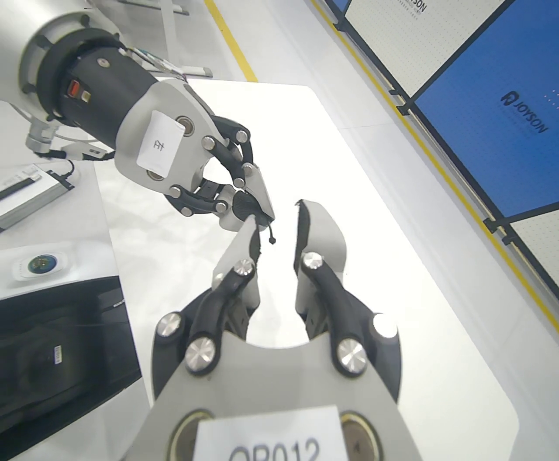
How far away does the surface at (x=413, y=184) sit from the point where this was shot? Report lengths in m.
Looks like 1.68 meters.

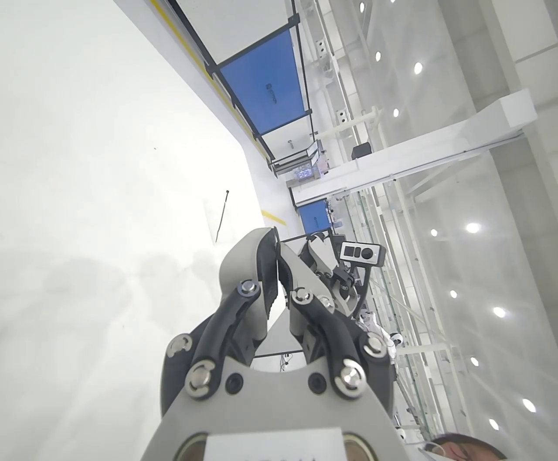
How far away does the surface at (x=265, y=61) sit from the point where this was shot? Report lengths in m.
Looks like 1.99 meters.

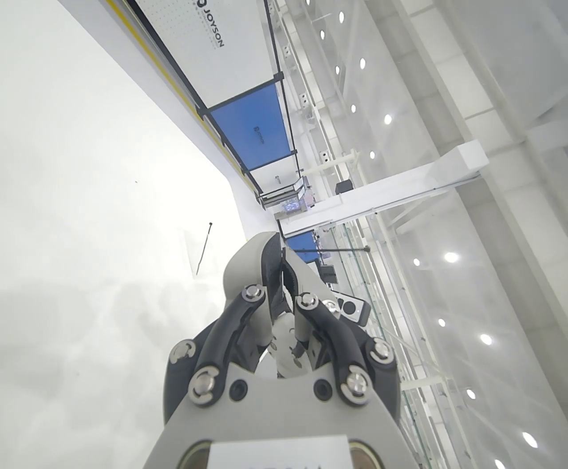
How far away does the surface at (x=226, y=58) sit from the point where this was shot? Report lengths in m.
Looks like 1.71 meters.

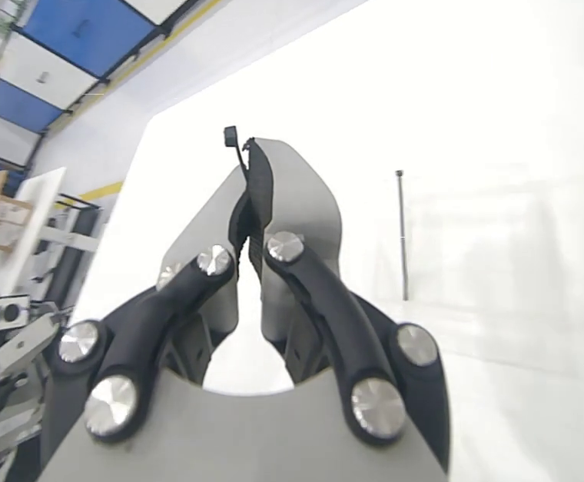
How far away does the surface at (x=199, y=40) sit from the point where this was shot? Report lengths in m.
Looks like 2.22 meters.

